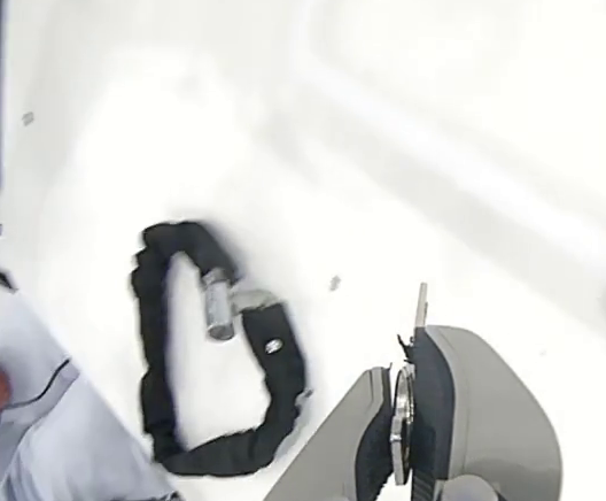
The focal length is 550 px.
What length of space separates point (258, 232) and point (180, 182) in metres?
0.09

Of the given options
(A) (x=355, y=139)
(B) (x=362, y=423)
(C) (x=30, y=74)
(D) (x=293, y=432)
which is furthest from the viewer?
(C) (x=30, y=74)

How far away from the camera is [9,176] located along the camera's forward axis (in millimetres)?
670

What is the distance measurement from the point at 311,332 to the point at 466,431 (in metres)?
0.27

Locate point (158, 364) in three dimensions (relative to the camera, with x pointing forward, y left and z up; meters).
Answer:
(0.476, 0.122, -0.096)

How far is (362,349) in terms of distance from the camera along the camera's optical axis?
328 millimetres

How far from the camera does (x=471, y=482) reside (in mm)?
80

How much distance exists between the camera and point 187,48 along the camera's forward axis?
0.42 meters

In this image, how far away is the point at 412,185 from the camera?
293mm

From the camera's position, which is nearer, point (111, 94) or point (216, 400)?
point (216, 400)

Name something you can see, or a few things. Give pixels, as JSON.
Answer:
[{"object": "small metal key", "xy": [419, 309]}]

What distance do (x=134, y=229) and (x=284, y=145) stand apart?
19.4 centimetres

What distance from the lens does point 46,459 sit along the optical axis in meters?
0.82

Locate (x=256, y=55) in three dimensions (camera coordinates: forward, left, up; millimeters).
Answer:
(369, 28, 114)

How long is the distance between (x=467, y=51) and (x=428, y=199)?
0.08m

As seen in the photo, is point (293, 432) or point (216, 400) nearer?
point (293, 432)

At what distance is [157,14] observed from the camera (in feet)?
1.44

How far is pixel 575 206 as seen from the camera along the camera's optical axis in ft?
0.64
